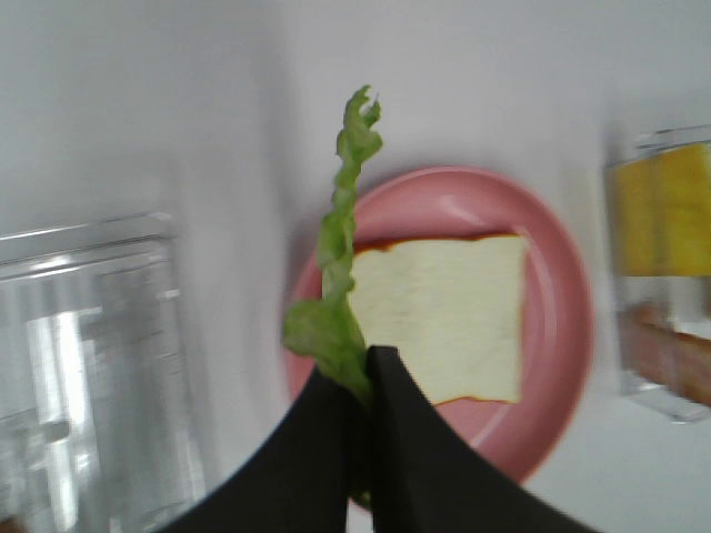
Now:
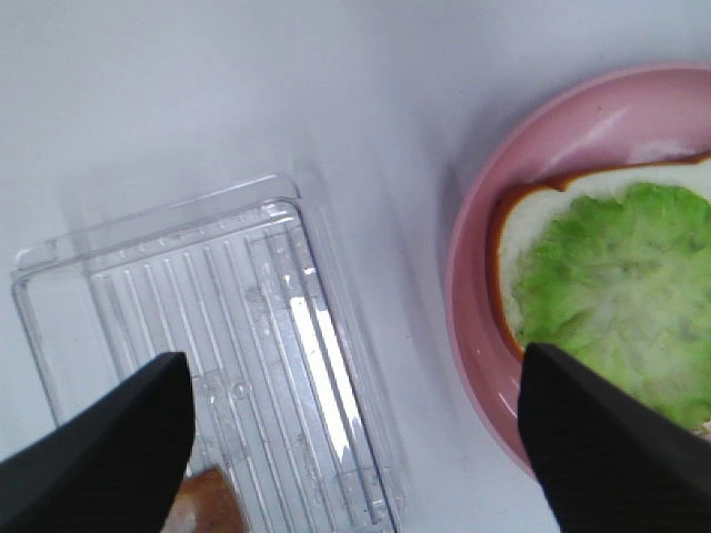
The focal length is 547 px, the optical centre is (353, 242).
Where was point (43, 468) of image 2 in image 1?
on the gripper
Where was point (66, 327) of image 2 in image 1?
out of view
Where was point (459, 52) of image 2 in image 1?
[316, 128]
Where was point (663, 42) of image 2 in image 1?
[464, 152]
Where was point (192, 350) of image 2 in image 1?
[4, 385]
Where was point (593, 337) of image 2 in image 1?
hidden
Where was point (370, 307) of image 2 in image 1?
[211, 346]
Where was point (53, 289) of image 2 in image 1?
out of view
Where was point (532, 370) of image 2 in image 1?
on the gripper
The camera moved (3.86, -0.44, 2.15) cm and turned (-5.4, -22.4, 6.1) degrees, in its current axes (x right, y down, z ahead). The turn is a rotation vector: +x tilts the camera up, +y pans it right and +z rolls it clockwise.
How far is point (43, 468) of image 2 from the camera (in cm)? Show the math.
In image 1: it moves with the camera, so can't triangulate
Depth ≈ 7.5 cm
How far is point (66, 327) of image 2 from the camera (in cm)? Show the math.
In image 1: out of view, so can't triangulate
Depth ≈ 28.9 cm
